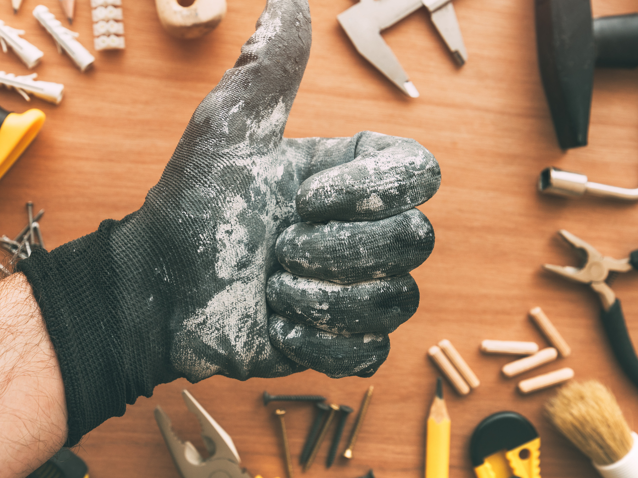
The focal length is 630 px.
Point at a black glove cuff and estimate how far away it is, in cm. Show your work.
Position in the image: (89, 330)
Endpoints: (67, 243), (112, 417)
Size in pixels = √((112 - 67)² + (417 - 243)²) = 180 px
Actual size ≈ 7.9 cm
Depth = focal length · actual size / size in pixels = 630 · 7.9 / 180 = 27.6 cm
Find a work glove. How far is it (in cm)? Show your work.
Position in the image: (243, 245)
Endpoints: (64, 385), (402, 138)
Size in pixels = √((402 - 64)² + (385 - 138)²) = 419 px
Actual size ≈ 19.0 cm
Depth = focal length · actual size / size in pixels = 630 · 19.0 / 419 = 28.6 cm
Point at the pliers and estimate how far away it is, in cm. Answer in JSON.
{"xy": [612, 305], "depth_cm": 38.0}
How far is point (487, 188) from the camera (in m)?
0.387
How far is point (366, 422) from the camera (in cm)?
37.2
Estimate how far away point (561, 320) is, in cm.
38.7
